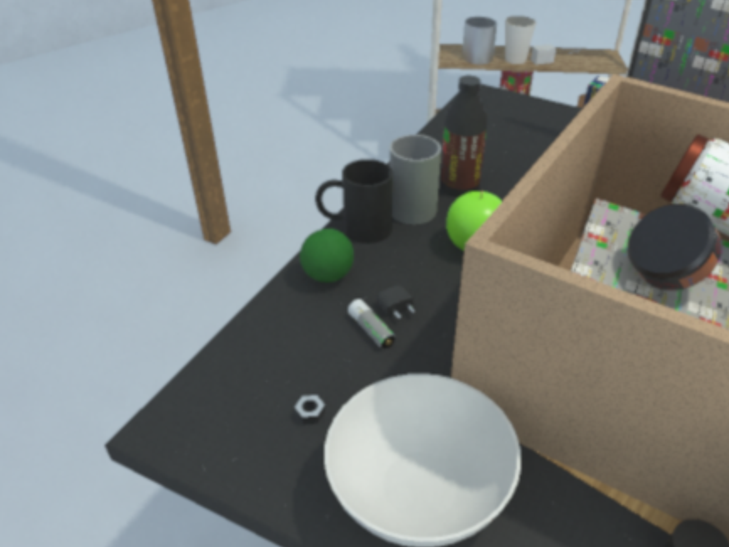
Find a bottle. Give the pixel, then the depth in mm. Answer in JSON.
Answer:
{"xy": [463, 140], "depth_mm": 936}

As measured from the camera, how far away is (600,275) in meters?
0.681

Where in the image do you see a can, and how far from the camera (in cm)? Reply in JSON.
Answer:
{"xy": [674, 246], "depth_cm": 63.8}

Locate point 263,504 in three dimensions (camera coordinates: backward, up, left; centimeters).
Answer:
(-62.8, -21.2, 9.1)

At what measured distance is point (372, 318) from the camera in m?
0.778

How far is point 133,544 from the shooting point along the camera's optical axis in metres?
1.280

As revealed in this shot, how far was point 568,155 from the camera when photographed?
0.699 m

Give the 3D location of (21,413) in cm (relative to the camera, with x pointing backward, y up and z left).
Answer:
(-151.9, -30.2, 73.3)

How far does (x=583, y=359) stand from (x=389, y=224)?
1.362 feet

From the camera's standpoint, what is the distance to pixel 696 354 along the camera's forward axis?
489mm

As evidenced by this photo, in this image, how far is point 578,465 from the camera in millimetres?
636

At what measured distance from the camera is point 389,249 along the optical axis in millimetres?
907

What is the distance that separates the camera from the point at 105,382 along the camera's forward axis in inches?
62.11
